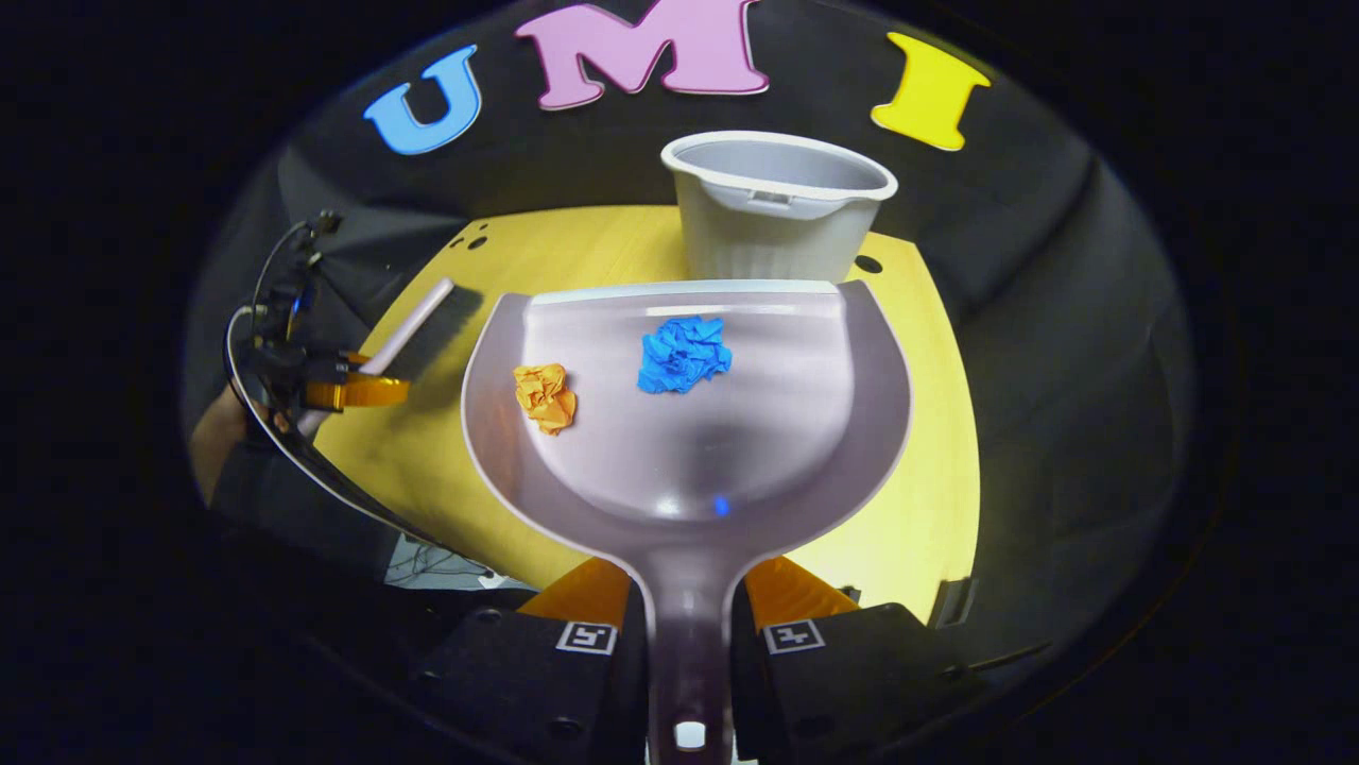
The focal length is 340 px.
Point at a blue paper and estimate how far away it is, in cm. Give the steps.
Position in the image: (686, 357)
Edge pixels: (643, 354), (730, 354)
Size in the image = 730 − 643 = 87 px
Physical size ≈ 4.1 cm
Depth = focal length × physical size / size in the image = 340 × 4.1 / 87 = 16.0 cm
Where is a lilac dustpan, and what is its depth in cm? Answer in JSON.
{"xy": [695, 481], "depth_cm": 14.2}
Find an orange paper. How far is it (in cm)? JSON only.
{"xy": [545, 396], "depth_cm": 15.7}
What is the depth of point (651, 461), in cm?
14.7
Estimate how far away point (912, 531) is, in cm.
19.6
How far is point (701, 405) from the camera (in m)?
0.154
